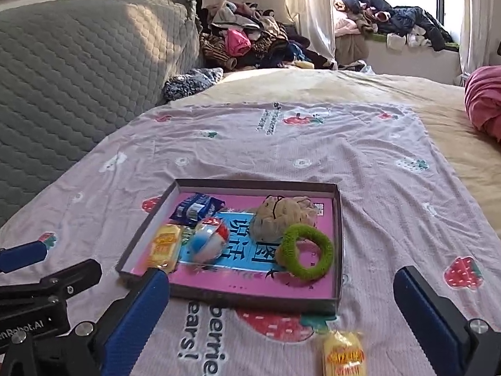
Planning a pinch grasp: is the green scrunchie near 286,259 narrower than the 0.038 m finger gap? Write 1 for yes and 0 for no.
Answer:
0
Depth-wise, which is further back, the yellow rice-cake packet near 343,354 or the blue snack packet near 198,205?
Answer:
blue snack packet
